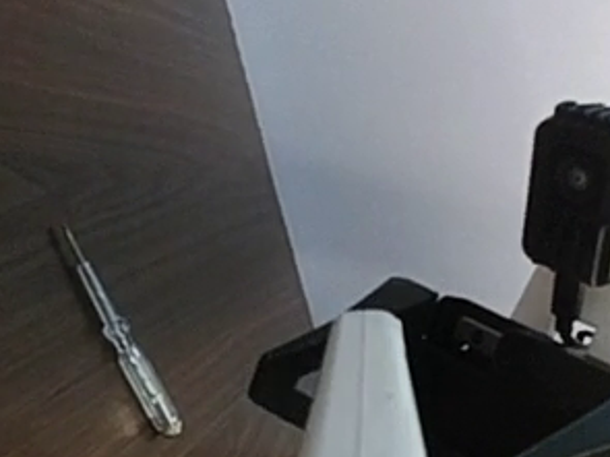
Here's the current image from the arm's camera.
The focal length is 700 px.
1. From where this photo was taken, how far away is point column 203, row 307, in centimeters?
49.1
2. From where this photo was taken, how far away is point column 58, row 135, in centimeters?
35.1
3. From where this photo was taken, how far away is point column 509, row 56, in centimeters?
78.2
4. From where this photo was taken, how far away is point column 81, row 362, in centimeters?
32.1
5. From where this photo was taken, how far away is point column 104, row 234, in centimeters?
37.8
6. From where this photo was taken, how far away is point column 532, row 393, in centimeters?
21.2
